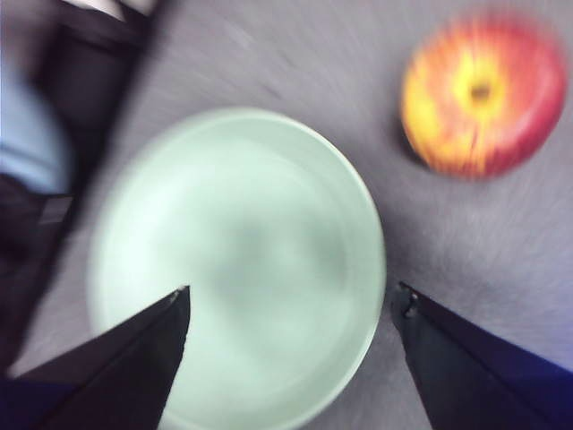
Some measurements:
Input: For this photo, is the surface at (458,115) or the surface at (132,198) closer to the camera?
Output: the surface at (458,115)
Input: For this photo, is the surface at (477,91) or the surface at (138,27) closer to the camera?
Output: the surface at (477,91)
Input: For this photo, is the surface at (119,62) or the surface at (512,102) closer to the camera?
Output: the surface at (512,102)
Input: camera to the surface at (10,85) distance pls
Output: approx. 27.5 cm
